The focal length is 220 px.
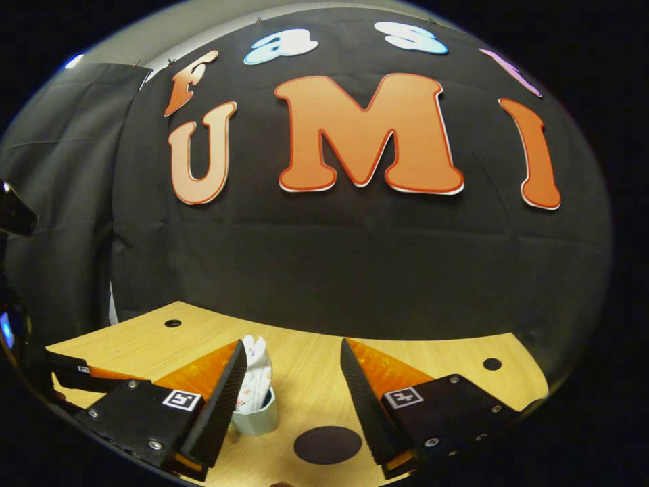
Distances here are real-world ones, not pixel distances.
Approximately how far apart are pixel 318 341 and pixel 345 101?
59.7cm

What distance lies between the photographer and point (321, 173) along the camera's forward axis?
388 mm

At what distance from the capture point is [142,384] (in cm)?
5.0

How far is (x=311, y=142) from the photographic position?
377mm

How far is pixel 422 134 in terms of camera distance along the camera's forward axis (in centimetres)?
31.5

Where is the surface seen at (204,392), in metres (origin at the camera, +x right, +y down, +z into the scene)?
(-0.052, 0.079, 0.066)

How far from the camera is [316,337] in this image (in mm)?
493

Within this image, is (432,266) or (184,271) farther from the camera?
(184,271)

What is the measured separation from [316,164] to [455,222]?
0.942 feet

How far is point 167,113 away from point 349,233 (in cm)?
77.3

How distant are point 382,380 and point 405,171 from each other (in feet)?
1.163

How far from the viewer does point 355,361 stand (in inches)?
4.34

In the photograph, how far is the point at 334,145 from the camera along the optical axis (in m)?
0.366

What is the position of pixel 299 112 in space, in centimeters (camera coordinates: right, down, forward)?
(-3.9, -30.2, 36.6)

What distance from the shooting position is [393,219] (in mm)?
377

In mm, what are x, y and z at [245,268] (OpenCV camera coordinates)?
(-194, 69, 504)

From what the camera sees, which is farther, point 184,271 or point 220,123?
point 184,271

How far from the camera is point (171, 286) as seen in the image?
1.854 ft

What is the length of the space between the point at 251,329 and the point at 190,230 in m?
0.361

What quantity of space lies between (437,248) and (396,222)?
0.319 ft

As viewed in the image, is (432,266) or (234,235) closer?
(432,266)
